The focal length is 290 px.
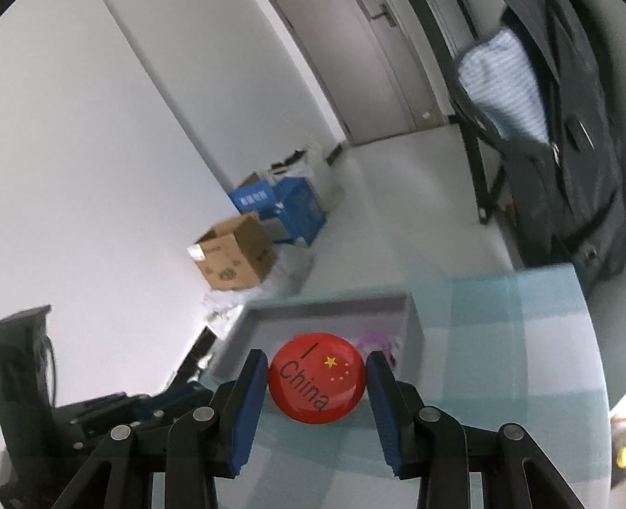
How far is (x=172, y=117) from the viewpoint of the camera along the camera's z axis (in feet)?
3.531

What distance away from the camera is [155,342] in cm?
94.0

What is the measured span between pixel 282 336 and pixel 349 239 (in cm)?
99.1

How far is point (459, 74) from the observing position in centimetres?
22.3

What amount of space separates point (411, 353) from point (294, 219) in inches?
45.01

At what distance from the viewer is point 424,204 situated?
4.049 ft

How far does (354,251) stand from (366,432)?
1004mm

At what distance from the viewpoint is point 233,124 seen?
142.8 centimetres

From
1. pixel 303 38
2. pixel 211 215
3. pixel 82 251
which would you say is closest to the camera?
pixel 82 251

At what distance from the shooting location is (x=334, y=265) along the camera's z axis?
1175mm

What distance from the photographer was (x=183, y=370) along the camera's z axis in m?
0.986

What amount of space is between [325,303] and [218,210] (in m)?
1.120

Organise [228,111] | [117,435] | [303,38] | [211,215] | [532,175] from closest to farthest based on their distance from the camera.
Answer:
[117,435]
[532,175]
[211,215]
[228,111]
[303,38]

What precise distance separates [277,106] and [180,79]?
752 mm

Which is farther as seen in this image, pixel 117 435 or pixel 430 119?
pixel 430 119

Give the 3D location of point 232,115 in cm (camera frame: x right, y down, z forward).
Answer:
(-44.2, -77.3, 142.1)

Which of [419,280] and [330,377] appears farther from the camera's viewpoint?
[419,280]

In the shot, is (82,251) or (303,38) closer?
(82,251)

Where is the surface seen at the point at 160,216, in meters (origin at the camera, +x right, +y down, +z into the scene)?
(-0.599, -0.162, 1.023)

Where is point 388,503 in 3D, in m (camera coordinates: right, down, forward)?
(0.053, 0.174, 0.143)

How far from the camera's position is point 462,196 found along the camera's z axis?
113.8 cm

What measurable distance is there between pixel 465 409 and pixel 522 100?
310 millimetres

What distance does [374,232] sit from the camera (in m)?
1.235
